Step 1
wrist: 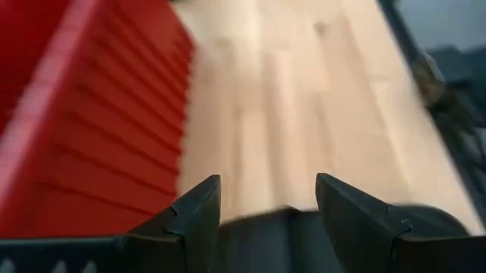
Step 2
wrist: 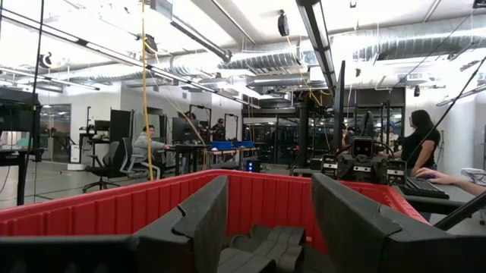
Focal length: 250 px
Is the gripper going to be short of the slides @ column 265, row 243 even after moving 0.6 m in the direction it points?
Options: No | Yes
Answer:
No
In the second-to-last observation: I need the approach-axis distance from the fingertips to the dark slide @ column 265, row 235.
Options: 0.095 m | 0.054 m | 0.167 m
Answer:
0.095 m
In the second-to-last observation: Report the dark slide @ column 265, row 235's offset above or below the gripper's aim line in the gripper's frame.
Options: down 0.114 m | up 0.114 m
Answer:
down 0.114 m
